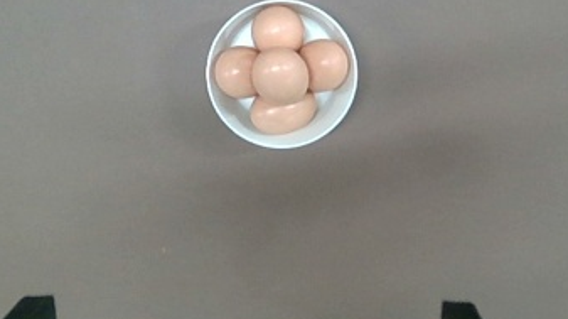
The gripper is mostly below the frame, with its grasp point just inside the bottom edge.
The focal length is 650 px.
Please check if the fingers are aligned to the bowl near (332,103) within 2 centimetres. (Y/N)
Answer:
N.
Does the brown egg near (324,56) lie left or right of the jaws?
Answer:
right
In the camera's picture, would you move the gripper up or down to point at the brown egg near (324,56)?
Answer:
up
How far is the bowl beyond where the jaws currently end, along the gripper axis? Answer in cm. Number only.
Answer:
36.9
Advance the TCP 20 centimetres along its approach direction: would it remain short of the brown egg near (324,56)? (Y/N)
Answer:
Y.
